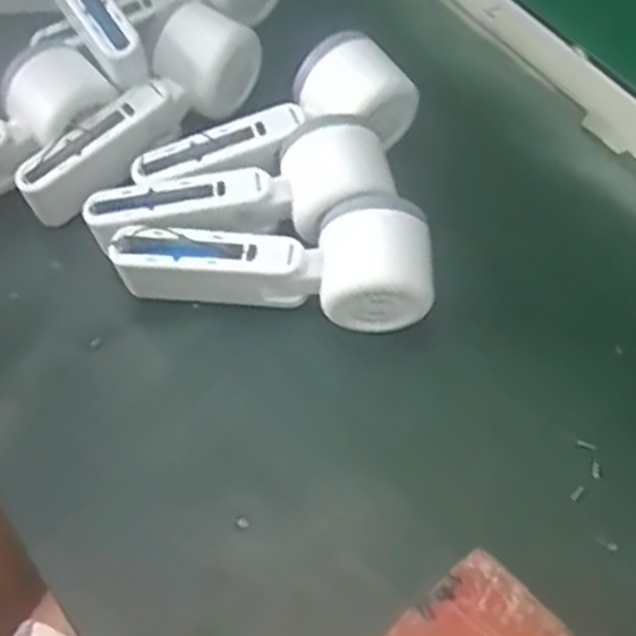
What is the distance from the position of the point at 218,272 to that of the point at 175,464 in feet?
0.38

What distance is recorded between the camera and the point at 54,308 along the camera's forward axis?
472 mm

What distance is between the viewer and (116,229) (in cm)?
43.6

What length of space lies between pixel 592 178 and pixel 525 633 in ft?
0.89

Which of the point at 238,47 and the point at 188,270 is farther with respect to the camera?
the point at 238,47

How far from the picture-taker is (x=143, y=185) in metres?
0.46

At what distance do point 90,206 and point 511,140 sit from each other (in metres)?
0.25

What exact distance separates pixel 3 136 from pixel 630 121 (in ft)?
1.21

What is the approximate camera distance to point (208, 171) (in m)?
0.46

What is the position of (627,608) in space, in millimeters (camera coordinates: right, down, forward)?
(142, 133, 388)

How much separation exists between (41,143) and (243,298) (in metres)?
0.14

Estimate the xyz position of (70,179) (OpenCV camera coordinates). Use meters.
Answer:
(-0.139, -0.077, 0.467)

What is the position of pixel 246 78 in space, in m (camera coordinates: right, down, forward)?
(-0.044, -0.147, 0.519)

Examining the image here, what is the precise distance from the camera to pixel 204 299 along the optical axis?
455 millimetres

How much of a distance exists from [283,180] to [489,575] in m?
0.23

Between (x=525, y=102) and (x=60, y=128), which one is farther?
(x=525, y=102)

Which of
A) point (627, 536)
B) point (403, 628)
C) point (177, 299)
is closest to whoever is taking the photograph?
point (403, 628)

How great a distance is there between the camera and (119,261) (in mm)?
437

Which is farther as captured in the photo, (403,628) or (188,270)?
(188,270)

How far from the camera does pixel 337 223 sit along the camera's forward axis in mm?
432

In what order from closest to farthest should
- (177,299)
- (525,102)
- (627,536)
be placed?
(627,536)
(177,299)
(525,102)

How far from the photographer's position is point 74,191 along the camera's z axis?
47.1cm

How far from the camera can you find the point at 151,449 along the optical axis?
0.46 m
